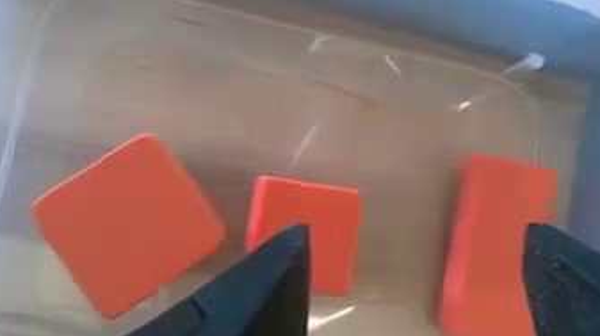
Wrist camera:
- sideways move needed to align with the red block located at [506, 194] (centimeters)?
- Right: 3.7 centimeters.
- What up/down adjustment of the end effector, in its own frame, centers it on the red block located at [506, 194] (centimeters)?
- Down: 2.9 centimeters.
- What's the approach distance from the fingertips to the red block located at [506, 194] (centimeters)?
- 8.5 centimeters.
